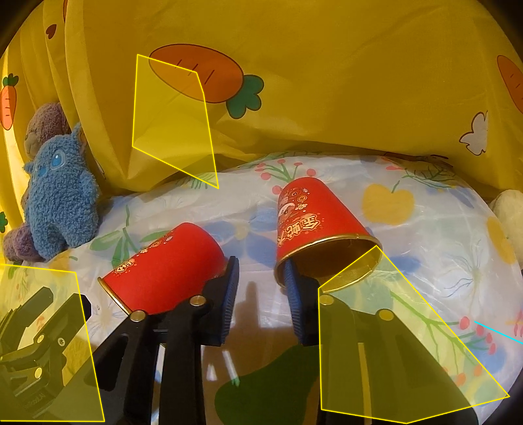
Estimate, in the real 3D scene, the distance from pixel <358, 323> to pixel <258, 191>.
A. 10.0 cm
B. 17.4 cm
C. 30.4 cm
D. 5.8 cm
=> B
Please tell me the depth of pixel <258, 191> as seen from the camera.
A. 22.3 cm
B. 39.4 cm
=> A
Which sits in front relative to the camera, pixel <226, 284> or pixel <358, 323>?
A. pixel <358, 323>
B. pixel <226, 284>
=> A
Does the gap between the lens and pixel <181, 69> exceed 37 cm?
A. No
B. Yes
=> A
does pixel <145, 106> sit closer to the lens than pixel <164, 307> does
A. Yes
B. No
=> B
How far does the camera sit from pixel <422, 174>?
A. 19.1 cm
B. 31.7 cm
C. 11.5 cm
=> A
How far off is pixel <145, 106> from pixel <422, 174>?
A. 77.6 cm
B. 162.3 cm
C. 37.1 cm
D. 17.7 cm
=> C
